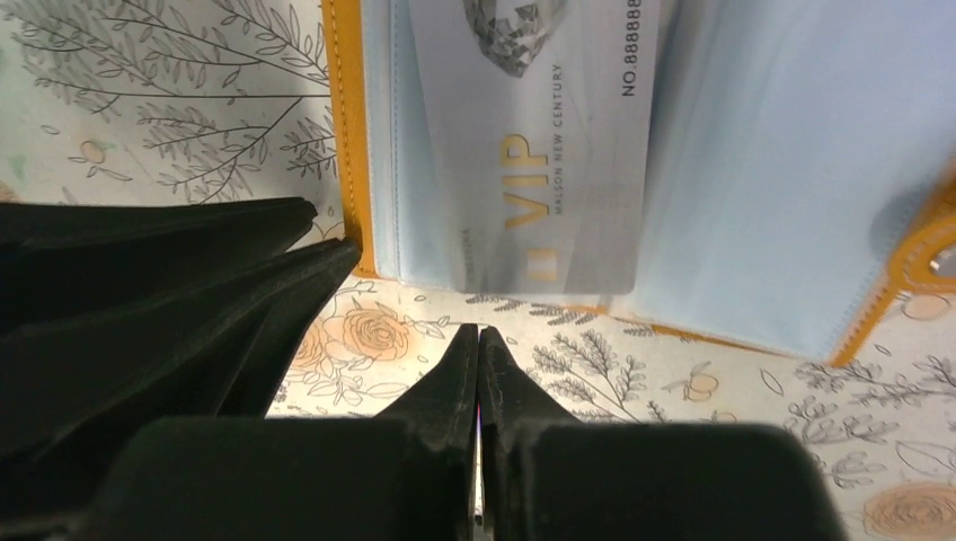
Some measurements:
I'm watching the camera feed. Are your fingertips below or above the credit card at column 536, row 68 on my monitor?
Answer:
below
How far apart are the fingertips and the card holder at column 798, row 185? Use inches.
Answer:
4 inches
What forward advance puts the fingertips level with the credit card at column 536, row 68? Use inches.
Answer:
1 inch
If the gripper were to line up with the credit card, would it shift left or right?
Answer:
right
